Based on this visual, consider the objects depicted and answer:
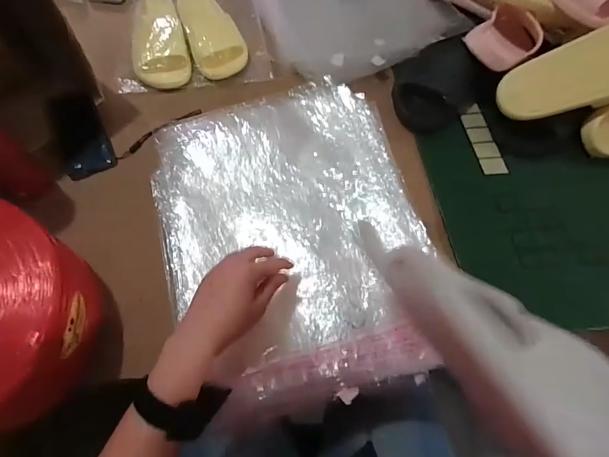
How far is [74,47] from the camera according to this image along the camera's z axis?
52.1 cm

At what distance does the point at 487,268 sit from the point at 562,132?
11.13 inches

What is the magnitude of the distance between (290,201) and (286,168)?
0.182ft

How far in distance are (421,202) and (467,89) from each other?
0.781 feet

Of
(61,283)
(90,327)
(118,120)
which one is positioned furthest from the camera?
(118,120)

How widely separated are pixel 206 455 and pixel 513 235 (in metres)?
0.541

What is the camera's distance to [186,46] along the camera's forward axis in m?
0.640

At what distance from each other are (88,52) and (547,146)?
0.827 m

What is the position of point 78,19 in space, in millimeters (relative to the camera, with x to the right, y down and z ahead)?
(-474, -437, 688)

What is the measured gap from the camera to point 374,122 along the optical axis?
0.581 metres

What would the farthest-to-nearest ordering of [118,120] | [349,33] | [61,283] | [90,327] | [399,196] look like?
[349,33] → [118,120] → [399,196] → [90,327] → [61,283]

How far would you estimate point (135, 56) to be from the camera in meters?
0.645

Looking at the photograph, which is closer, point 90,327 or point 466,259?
point 90,327

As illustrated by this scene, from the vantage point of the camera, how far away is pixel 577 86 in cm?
57.0

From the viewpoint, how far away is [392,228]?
49.4 cm

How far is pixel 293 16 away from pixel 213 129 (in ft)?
1.152

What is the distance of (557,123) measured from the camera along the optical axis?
621mm

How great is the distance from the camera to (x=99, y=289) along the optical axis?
0.471 meters

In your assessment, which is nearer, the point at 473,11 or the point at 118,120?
the point at 118,120

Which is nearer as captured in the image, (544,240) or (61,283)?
(61,283)

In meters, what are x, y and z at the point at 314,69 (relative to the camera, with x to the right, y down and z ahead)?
(0.015, -0.298, 0.668)

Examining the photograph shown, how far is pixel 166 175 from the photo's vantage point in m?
0.531

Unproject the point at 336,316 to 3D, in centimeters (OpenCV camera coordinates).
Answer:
(3.6, 10.7, 45.9)
